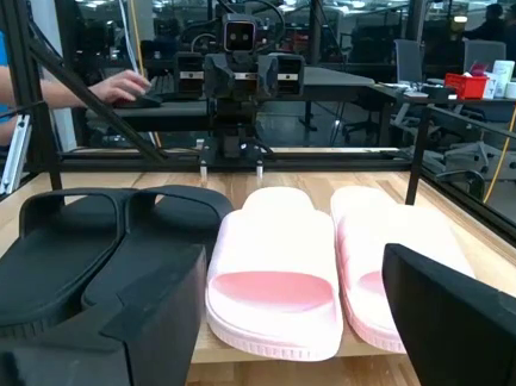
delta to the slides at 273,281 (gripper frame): left 3 mm / down 90 mm / forward 127 mm
